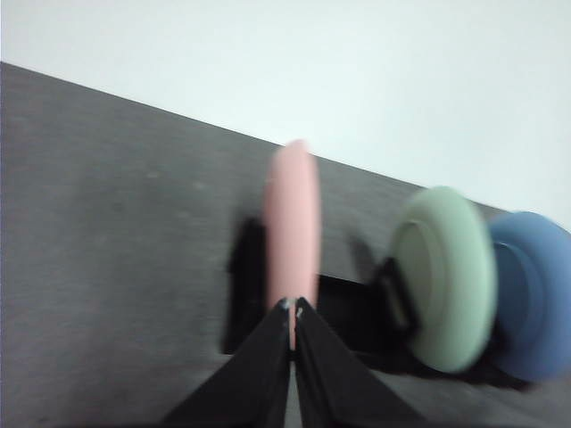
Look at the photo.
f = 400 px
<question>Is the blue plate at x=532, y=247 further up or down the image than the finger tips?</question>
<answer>up</answer>
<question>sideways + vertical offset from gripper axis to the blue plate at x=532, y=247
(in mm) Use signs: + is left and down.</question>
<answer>-252, 112</answer>
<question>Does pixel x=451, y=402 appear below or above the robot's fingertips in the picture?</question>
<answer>below</answer>
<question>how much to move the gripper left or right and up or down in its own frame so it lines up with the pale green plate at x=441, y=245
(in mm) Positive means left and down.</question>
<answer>-140, 91</answer>
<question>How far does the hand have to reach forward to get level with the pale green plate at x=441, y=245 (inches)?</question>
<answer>9.6</answer>
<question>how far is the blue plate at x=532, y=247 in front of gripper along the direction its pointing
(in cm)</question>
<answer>28.5</answer>
